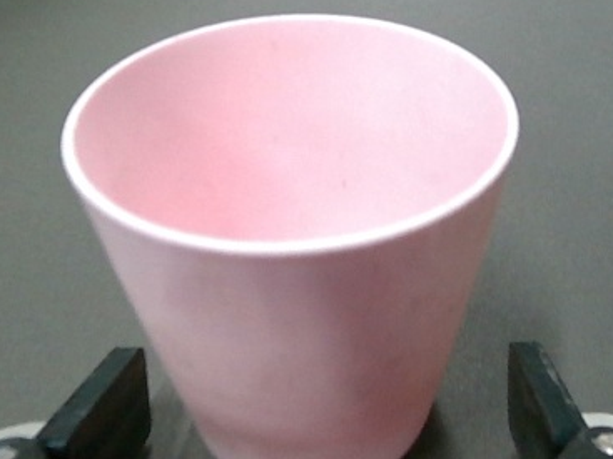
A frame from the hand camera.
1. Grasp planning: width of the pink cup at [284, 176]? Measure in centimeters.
~6.7 cm
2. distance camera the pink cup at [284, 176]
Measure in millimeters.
~153 mm
